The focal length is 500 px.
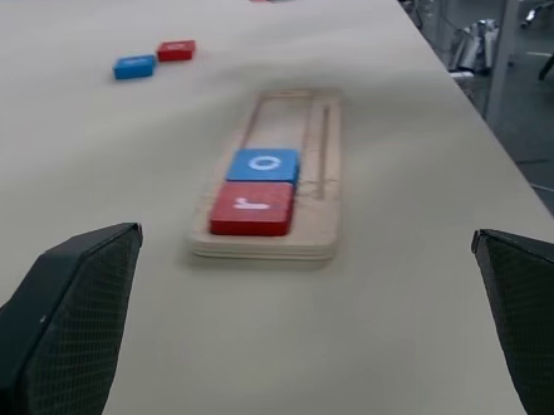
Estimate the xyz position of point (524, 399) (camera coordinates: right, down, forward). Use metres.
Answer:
(0.042, 0.033, 0.083)

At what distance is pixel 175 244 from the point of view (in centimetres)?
20.0

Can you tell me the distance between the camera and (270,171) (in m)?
0.22

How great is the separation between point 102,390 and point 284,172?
0.482ft

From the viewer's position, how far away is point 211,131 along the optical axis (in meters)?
0.29

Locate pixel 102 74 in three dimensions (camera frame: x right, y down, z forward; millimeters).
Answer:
(-139, -105, 390)

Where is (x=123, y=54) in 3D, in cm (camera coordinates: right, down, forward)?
(-13.5, -13.4, 43.1)

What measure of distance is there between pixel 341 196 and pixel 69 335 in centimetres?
16.6

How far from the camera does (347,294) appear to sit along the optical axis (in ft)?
0.55

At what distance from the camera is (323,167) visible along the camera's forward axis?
0.746 ft

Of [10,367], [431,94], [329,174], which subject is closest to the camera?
[10,367]

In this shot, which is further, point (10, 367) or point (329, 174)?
point (329, 174)

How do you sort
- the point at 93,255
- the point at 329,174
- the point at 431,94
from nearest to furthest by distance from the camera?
the point at 93,255
the point at 329,174
the point at 431,94

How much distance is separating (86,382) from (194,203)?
6.13 inches

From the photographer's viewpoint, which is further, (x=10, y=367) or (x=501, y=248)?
(x=501, y=248)

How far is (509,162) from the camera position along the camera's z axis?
23.8cm

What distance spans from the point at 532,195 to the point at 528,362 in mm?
154

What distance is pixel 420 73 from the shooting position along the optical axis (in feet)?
1.12

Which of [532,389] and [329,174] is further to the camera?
[329,174]

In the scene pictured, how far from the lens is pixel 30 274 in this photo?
0.230 ft

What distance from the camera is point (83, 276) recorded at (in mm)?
72

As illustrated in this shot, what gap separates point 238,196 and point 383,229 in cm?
6.0

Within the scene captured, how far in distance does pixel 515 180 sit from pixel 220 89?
0.20 m
